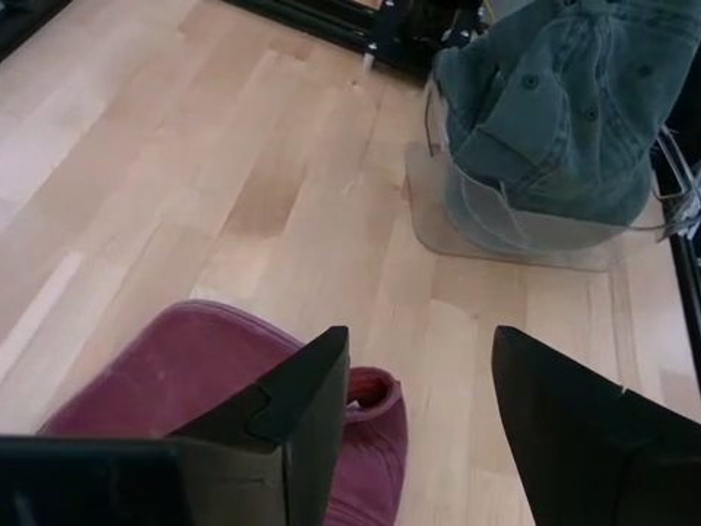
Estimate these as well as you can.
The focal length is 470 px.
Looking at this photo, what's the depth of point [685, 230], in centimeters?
Approximately 55.1 cm.
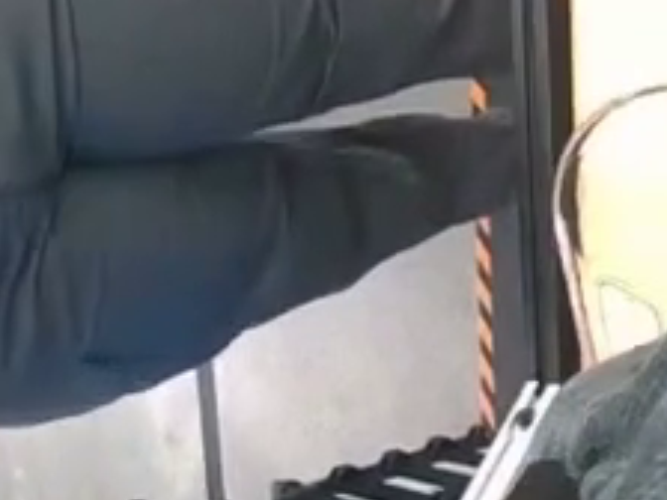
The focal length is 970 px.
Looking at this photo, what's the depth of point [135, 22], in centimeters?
Approximately 74.7 cm.
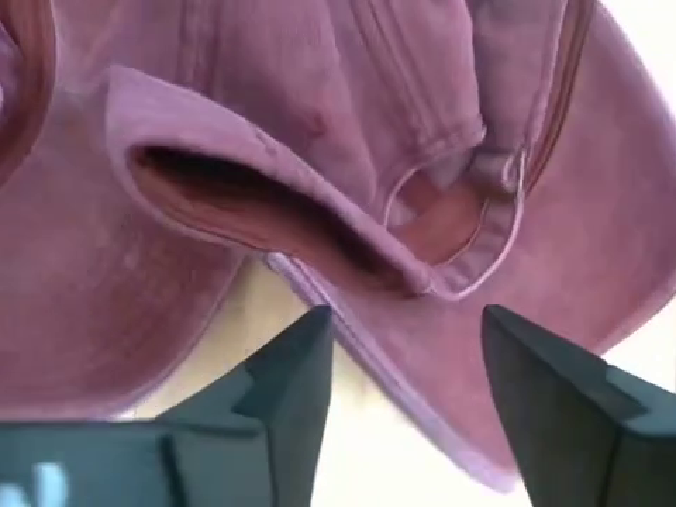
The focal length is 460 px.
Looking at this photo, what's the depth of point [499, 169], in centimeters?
Approximately 17.5 cm.
